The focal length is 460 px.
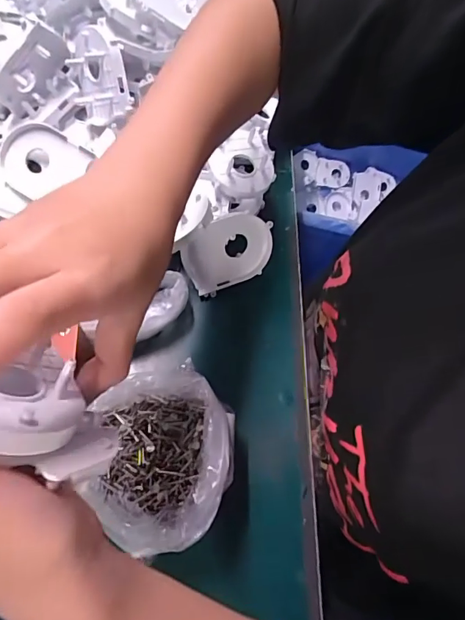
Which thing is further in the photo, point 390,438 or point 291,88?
point 291,88

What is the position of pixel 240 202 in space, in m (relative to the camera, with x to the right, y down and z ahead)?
(0.008, -0.104, 0.444)

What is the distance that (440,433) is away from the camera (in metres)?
0.24

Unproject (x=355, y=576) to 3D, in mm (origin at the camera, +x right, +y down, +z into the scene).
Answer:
(93, 202, 345)

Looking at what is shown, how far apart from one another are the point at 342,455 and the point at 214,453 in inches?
3.10

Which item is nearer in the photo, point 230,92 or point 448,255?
point 448,255

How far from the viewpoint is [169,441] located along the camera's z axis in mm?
308

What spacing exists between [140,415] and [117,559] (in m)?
0.12

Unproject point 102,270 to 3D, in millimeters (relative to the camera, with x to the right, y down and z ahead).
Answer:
(-50, -15, 176)

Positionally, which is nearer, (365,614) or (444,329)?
(444,329)

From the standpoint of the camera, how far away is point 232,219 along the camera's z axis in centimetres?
40.3

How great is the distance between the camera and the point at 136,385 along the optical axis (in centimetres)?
31.3

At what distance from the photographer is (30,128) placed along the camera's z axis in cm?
41.4

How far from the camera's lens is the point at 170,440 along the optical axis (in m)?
0.31

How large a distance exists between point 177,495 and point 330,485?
9.9 centimetres

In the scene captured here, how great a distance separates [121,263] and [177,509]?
0.585 ft

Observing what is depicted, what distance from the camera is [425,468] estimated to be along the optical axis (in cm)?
23.5

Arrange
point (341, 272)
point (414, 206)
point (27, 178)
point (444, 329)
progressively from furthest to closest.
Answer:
point (27, 178)
point (341, 272)
point (414, 206)
point (444, 329)

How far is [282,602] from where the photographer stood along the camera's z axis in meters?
0.32

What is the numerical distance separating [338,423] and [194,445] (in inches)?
3.70

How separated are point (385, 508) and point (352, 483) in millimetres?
24

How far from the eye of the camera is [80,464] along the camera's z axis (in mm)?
184

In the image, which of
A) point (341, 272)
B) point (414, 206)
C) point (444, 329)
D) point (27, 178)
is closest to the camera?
point (444, 329)
